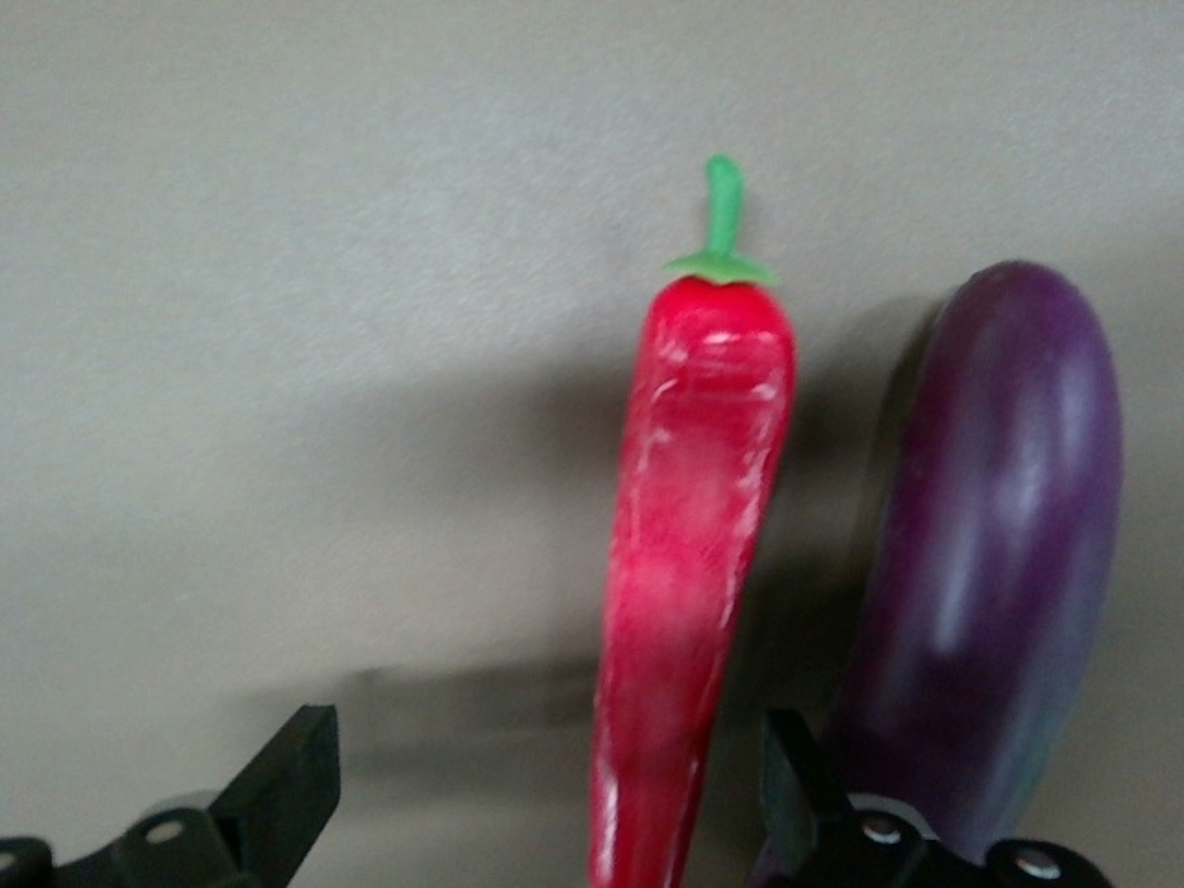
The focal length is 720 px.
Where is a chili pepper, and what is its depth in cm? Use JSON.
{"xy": [713, 378], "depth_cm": 12.8}
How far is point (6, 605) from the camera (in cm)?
15.9
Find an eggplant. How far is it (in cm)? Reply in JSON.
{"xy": [959, 683], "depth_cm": 12.8}
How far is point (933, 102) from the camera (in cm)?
14.4
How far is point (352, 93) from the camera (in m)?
0.14
